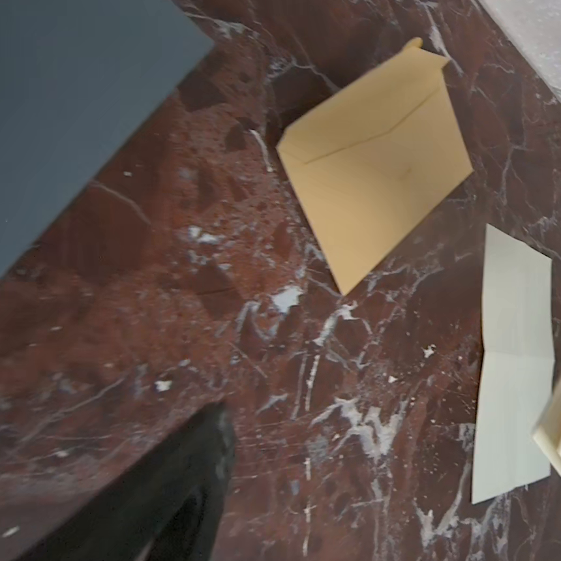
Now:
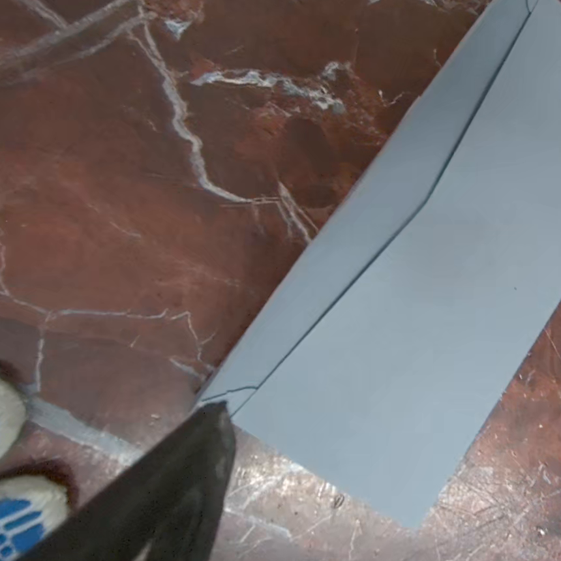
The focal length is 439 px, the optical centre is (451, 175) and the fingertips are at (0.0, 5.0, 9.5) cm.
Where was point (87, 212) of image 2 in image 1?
out of view
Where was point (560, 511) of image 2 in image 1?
[90, 424]
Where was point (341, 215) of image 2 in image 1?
out of view
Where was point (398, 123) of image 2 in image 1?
out of view
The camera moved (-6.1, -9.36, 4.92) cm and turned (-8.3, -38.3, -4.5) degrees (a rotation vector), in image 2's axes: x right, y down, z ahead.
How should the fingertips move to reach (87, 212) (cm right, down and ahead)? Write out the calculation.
Match in image 1: out of view, so can't triangulate
Depth ≈ 15.5 cm
Right of the camera = (x - centre x) · depth / focal length = (87 - 451) · 15.5 / 439 = -12.9 cm
Down from the camera = (y - centre y) · depth / focal length = (212 - 175) · 15.5 / 439 = 1.3 cm
From the fingertips = (right, down, depth) - fingertips = (-12.9, 1.3, 15.5) - (0.0, 5.0, 9.5) = (-12.9, -3.7, 6.0) cm
Between the fingers? no
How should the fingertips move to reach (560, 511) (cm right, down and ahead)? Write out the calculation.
Match in image 1: (90, 424)
Lens distortion: small
Corrected for the turn = (90, 424) rotated by (8.3, 38.3, 4.5) degrees = (440, 288)
Shift in y = 288 - 511 = -223 px
Pixels from centre = 288 - 175 = 113 px
Depth = (focal length · move down - pixels from centre · move ahead) / shift = (439 · (-9.36) - 113 · 4.92) / (-223) = (-4109.04 - 555.96) / (-223) = -4665 / (-223) = 20.9 cm
Right of the camera ≈ 5.2 cm
Down from the camera ≈ 15.0 cm
From the fingertips = (right, down, depth) - fingertips = (5.2, 15.0, 20.9) - (0.0, 5.0, 9.5) = (5.2, 10.0, 11.4) cm
Between the fingers? no
